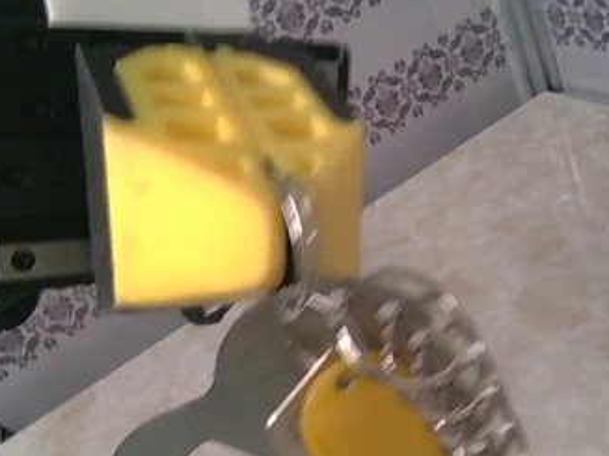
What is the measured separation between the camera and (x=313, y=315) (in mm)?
126

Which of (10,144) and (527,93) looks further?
(527,93)

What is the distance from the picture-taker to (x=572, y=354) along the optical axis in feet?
1.62

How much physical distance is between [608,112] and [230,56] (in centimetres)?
66.4

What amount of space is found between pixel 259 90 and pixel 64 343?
2.256ft

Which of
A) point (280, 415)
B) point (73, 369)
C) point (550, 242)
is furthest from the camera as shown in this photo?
point (73, 369)

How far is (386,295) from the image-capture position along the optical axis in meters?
0.13

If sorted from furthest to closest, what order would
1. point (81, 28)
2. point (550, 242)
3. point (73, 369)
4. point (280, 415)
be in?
point (73, 369) > point (550, 242) > point (81, 28) > point (280, 415)

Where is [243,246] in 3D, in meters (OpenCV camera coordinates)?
(-0.010, 0.003, 0.124)

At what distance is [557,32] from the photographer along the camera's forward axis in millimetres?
833

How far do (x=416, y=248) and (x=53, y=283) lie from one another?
52.5 centimetres

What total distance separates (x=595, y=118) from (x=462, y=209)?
17.3cm

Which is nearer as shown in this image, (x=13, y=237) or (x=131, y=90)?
(x=131, y=90)

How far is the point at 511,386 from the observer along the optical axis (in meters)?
0.49

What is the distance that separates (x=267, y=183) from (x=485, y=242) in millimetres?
554

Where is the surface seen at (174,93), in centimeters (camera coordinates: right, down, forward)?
(-2.5, -2.6, 14.8)

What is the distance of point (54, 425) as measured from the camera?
28.34 inches

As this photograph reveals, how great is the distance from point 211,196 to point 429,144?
767mm

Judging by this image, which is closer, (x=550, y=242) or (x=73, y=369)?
(x=550, y=242)

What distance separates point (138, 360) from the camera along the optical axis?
2.460ft

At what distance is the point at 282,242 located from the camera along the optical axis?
0.12 metres

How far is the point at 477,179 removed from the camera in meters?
0.75

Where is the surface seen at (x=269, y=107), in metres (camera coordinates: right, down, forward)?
(-0.007, -0.024, 0.154)
